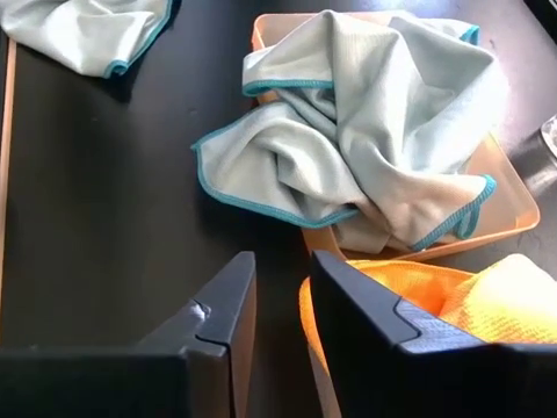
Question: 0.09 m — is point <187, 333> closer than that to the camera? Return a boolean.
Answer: true

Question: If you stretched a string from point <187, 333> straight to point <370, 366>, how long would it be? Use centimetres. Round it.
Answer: 3

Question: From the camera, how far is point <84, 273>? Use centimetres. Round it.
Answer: 28

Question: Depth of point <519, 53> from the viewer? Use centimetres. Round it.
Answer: 55

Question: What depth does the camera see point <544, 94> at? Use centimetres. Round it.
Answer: 52

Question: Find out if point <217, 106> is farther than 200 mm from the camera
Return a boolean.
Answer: true

